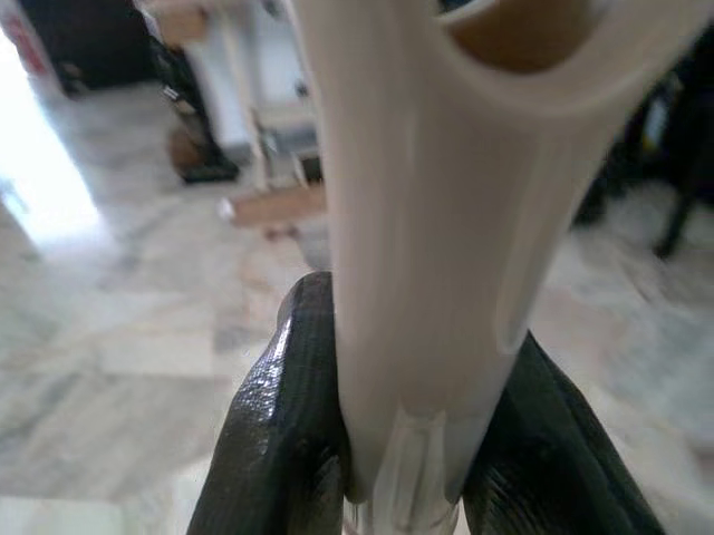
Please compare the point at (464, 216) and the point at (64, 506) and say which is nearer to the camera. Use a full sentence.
Between the point at (64, 506) and the point at (464, 216), the nearer to the camera turns out to be the point at (464, 216).
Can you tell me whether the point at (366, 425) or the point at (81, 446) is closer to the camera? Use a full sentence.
For the point at (366, 425) versus the point at (81, 446), closer to the camera is the point at (366, 425).
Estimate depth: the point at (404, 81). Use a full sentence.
From the look of it, the point at (404, 81) is 4.4cm from the camera.
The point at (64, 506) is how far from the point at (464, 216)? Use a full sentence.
In the real scene, the point at (464, 216) and the point at (64, 506) are separated by 111.1cm, point to point.
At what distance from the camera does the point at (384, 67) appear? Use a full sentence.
The range from the camera to the point at (384, 67) is 4.4cm.
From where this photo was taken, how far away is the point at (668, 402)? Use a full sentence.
From the viewpoint of this photo, the point at (668, 402) is 92.0cm away.
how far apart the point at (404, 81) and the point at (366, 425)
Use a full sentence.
The actual distance between the point at (404, 81) and the point at (366, 425) is close to 4.2cm.
